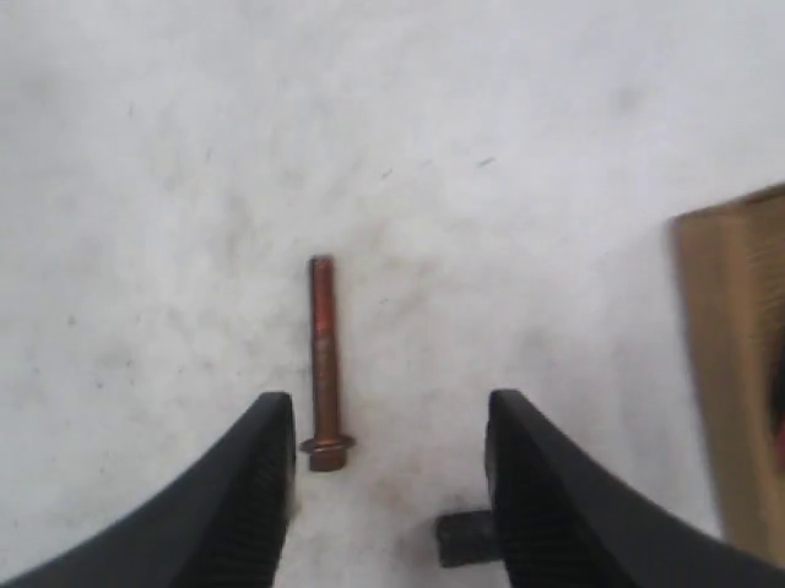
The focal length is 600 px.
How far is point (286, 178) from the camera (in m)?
0.18
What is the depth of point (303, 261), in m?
0.18
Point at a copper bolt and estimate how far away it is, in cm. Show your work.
Location: (328, 446)
Endpoints: (327, 256), (327, 471)
Size in the image = 471 - 256 = 215 px
Actual size ~ 6.5 cm
Depth = focal length * actual size / size in the image = 600 * 6.5 / 215 = 18.1 cm
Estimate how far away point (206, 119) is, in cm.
17.5
